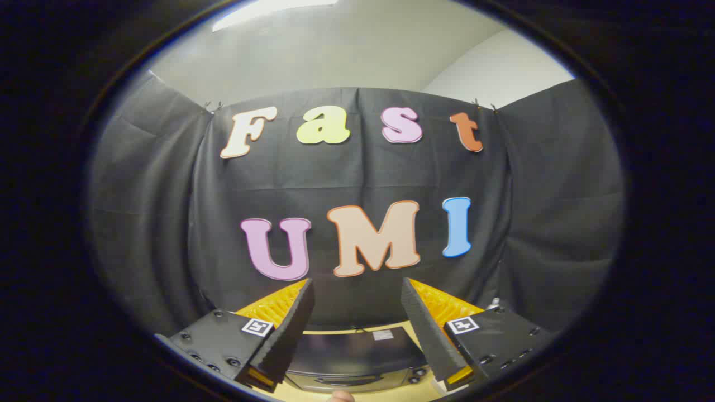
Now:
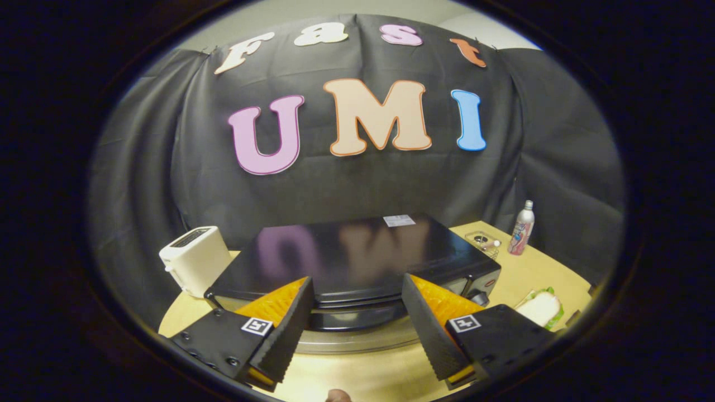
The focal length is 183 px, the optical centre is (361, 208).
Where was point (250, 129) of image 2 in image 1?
[263, 242]
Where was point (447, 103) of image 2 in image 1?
[437, 215]
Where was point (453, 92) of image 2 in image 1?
[445, 203]
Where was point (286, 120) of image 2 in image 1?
[296, 242]
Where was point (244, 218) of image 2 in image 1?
hidden
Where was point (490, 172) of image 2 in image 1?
[473, 268]
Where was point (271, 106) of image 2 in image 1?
[281, 225]
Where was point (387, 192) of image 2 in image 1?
[381, 299]
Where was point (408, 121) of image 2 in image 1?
[400, 243]
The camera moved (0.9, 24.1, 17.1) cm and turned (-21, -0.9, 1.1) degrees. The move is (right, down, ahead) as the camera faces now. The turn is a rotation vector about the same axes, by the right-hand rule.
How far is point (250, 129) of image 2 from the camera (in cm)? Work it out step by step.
In image 1: (263, 242)
Lens distortion: too large to triangulate
Depth by eye ≈ 51.6 cm
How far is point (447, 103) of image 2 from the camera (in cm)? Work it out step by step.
In image 1: (437, 215)
Lens distortion: too large to triangulate
Depth by eye ≈ 56.3 cm
